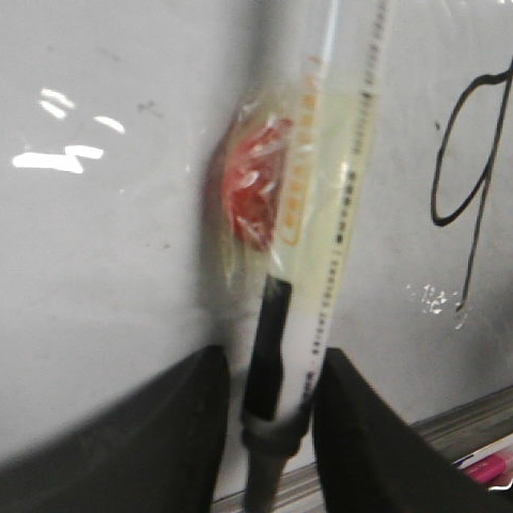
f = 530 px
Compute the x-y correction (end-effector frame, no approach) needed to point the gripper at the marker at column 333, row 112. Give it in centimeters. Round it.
Needs 1 centimeter to the right and 6 centimeters up to point at the marker at column 333, row 112.
